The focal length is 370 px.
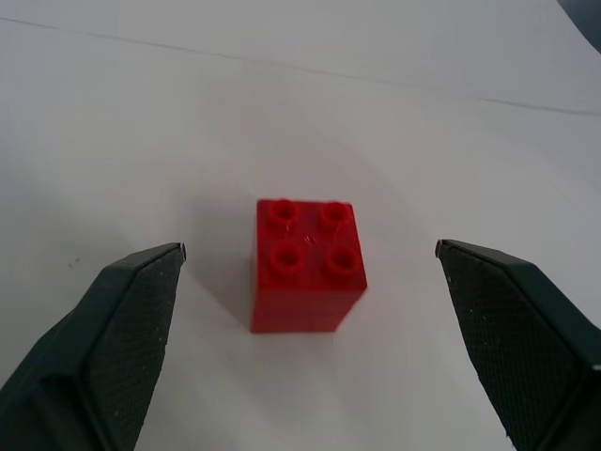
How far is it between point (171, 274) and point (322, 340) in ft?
0.198

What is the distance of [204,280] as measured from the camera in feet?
0.440

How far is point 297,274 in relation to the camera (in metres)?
0.105

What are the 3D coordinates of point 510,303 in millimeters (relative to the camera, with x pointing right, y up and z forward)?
(41, -15, 70)

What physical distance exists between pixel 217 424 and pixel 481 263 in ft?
0.272

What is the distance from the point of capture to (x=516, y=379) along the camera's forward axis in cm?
6.8

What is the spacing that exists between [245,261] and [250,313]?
0.020 meters

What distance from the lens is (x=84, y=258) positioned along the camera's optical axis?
0.134 meters

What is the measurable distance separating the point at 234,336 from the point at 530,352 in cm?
8.8

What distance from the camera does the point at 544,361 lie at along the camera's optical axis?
0.061 m

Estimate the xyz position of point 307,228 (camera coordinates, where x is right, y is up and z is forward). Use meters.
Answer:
(0.003, -0.002, 0.111)

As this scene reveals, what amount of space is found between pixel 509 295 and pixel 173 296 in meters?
0.076

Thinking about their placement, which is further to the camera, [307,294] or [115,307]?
[307,294]

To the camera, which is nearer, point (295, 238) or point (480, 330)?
point (480, 330)

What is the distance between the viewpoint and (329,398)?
117 millimetres

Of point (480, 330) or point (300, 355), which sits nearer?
point (480, 330)

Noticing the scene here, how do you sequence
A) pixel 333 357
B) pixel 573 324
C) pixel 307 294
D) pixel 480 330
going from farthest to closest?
pixel 333 357 > pixel 307 294 > pixel 480 330 > pixel 573 324

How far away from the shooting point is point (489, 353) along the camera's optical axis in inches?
3.03

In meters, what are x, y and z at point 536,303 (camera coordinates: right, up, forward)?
(0.042, -0.014, 0.065)

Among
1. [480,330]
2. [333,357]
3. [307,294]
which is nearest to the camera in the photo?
[480,330]

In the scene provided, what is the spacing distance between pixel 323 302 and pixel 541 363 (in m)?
0.058

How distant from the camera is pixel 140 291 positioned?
72 millimetres

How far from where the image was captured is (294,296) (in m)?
0.105
